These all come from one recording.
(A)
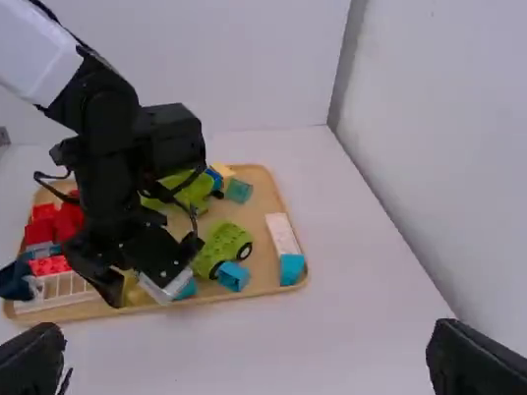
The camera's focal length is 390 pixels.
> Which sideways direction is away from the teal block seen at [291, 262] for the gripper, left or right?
left
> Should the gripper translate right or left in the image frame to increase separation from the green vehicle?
right
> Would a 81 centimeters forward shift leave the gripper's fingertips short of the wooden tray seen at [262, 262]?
nope
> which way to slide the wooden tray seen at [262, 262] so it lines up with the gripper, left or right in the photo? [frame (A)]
left
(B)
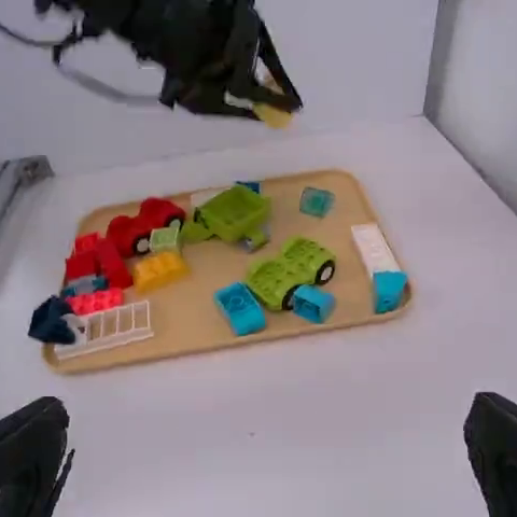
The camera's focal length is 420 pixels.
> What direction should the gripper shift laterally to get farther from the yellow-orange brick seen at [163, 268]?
right
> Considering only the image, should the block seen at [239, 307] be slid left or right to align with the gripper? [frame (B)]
right
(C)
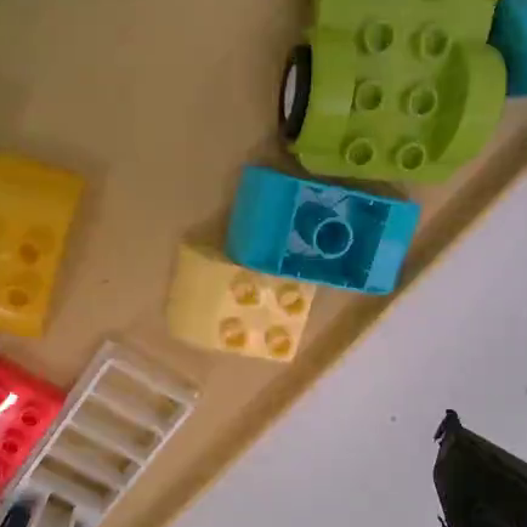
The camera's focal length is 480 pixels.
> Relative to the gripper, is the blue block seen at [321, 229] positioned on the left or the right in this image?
right
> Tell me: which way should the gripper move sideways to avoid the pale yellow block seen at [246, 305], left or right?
left
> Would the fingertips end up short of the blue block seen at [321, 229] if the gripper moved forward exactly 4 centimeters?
yep
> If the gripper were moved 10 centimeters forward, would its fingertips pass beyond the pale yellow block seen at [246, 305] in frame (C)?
yep
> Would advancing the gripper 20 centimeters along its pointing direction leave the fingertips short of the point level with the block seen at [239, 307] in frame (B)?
yep
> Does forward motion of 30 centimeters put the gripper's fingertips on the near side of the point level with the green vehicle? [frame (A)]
yep
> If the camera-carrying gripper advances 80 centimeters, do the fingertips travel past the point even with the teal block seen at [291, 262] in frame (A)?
yep
